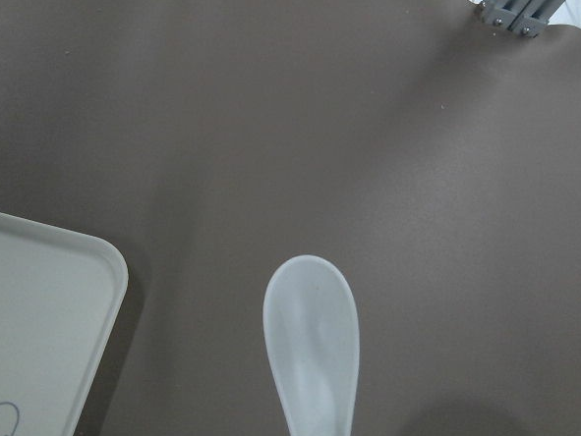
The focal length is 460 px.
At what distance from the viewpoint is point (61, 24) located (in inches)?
16.53

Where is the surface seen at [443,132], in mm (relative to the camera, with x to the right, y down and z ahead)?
(149, -83, 444)

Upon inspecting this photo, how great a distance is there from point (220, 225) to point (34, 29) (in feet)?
0.82

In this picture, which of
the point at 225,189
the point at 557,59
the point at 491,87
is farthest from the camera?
the point at 557,59

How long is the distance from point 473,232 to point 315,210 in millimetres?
144

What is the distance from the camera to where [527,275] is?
400mm

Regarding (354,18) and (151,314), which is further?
(354,18)

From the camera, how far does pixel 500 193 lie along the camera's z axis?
0.43 metres

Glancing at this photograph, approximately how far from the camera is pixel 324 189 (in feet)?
1.31

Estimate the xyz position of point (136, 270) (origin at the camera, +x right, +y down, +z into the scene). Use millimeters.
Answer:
(-117, 40, 346)

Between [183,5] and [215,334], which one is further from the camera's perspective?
[183,5]

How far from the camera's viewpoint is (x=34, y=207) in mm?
352

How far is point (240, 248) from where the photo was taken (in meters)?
0.37

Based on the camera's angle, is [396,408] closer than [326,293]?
No

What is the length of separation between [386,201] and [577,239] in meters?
0.19

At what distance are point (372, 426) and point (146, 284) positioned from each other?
19.6 cm

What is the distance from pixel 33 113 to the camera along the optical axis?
382 millimetres

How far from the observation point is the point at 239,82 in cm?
42.6

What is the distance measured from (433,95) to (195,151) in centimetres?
24.3

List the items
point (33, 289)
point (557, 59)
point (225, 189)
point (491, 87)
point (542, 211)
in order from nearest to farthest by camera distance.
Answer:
point (33, 289)
point (225, 189)
point (542, 211)
point (491, 87)
point (557, 59)

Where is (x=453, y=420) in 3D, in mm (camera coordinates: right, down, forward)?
(123, 153, 342)

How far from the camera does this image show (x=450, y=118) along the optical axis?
0.45 metres

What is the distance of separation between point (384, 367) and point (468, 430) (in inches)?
3.03
